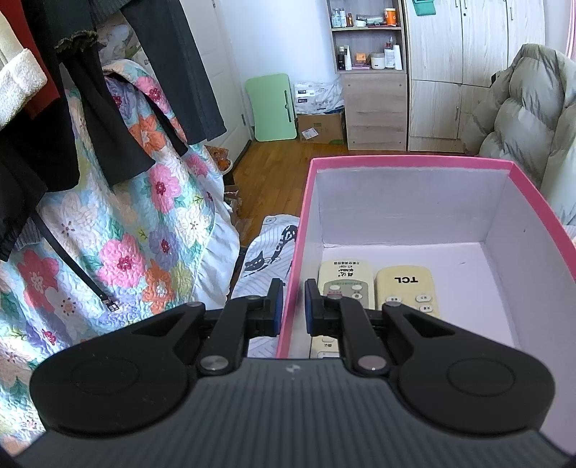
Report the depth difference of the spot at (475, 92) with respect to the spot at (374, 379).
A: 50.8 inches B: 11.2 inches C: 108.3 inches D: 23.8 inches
A
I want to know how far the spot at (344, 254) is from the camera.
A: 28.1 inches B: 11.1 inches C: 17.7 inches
B
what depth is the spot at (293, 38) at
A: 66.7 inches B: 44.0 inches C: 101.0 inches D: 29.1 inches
A
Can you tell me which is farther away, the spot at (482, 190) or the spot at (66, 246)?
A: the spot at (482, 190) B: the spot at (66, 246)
B
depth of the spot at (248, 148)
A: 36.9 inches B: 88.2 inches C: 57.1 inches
B
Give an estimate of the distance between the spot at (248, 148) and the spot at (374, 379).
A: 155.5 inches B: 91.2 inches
B
